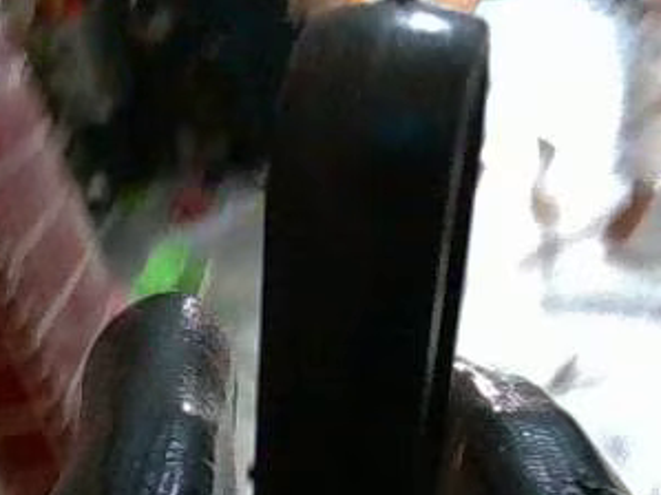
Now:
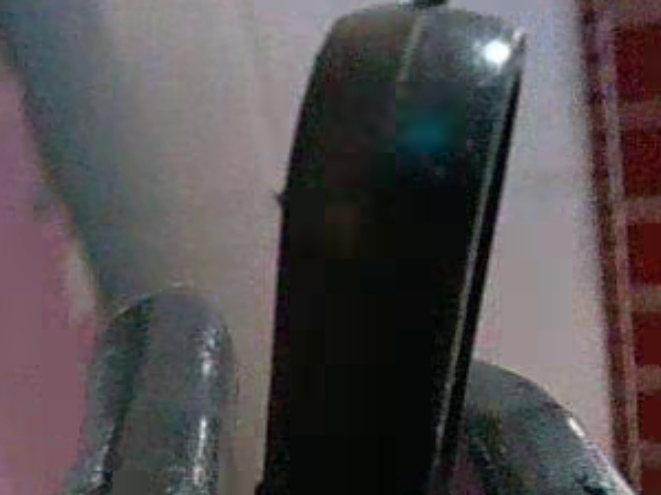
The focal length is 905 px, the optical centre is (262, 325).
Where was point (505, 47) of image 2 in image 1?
on the gripper
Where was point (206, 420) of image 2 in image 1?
on the gripper
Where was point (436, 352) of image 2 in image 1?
on the gripper
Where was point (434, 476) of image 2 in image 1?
on the gripper
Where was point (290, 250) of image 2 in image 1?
on the gripper
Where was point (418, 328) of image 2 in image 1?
on the gripper
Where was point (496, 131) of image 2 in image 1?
on the gripper
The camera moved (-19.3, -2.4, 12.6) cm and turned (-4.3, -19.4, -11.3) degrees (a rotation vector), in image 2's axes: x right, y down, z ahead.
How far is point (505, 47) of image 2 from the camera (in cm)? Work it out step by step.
In image 1: it moves with the camera, so can't triangulate
Depth by eye ≈ 5.9 cm
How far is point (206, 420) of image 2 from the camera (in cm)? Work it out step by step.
In image 1: it moves with the camera, so can't triangulate
Depth by eye ≈ 7.2 cm
